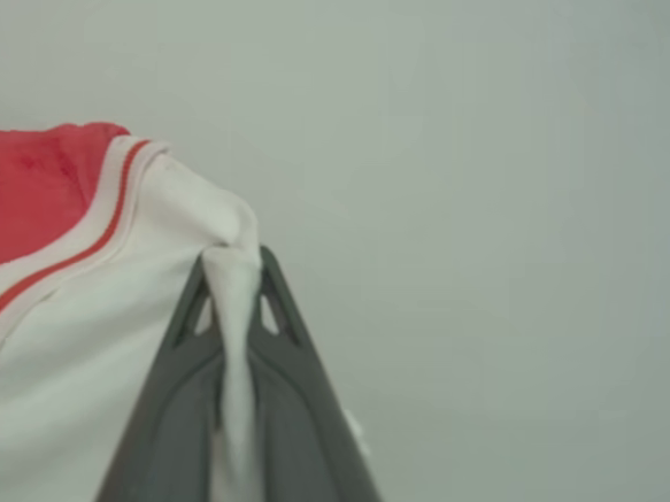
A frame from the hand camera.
Operator: I want to know how far point (599, 329) is from the camera. In cm, please. A rough figure will do.
Robot: 23 cm.
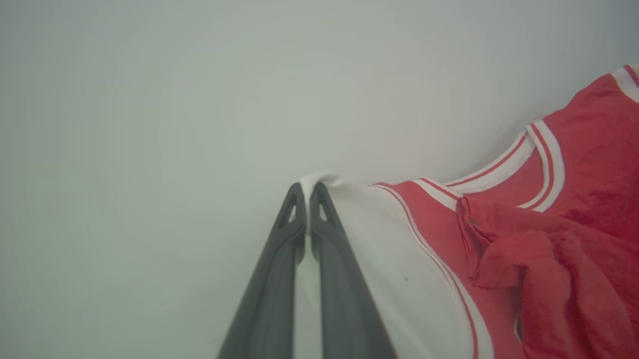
Operator: I want to know how far point (135, 111) is from the camera. In cm, please. A rough figure will do.
Robot: 19 cm.
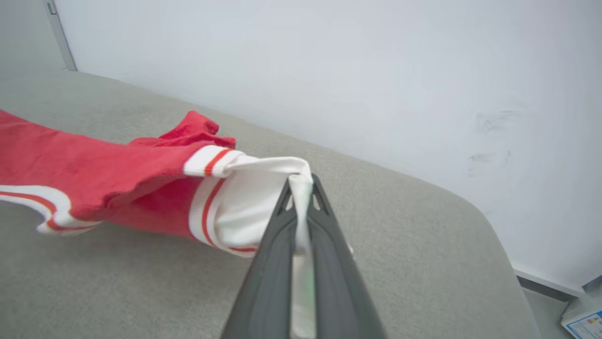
Operator: I want to know how far point (180, 73) is from the camera. In cm, please. A rough figure will do.
Robot: 70 cm.
